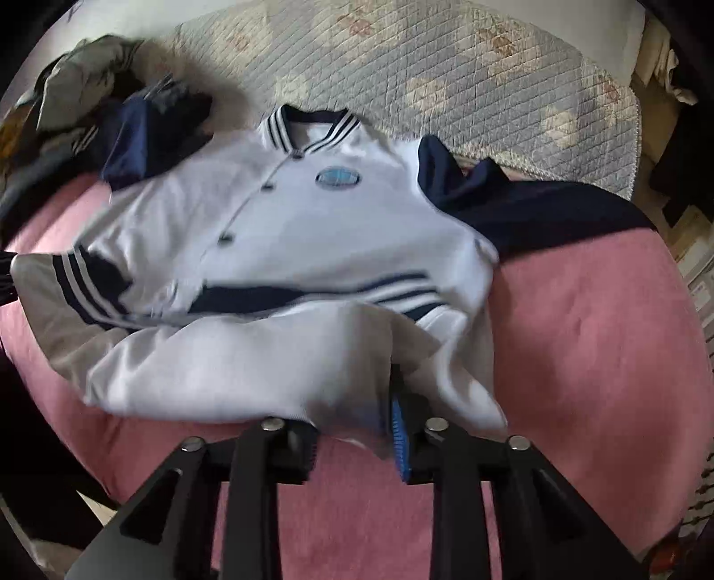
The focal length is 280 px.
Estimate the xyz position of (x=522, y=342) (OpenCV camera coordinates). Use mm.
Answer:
(140, 35, 202)

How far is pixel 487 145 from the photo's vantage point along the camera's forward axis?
1.377 feet

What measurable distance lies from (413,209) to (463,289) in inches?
4.69

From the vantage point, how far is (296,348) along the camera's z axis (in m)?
0.103

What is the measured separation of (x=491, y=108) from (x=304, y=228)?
44.9 cm

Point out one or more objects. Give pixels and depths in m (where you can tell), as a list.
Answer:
- quilted grey floral bedspread (446,80): 0.375 m
- pink blanket (603,339)

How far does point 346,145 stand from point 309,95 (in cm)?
18.5

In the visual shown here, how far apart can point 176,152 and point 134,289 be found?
336 mm

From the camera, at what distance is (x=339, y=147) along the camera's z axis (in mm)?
406

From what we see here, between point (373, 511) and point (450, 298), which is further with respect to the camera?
point (450, 298)

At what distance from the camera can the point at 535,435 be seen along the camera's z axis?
15.2 centimetres

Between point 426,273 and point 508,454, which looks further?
point 426,273

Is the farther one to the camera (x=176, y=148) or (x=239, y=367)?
(x=176, y=148)

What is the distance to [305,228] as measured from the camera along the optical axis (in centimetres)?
25.8

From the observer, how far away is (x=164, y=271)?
23.9cm

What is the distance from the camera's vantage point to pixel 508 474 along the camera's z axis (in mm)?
57

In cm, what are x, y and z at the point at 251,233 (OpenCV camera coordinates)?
(-10.9, -7.0, 26.2)

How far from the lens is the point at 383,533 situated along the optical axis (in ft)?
0.382
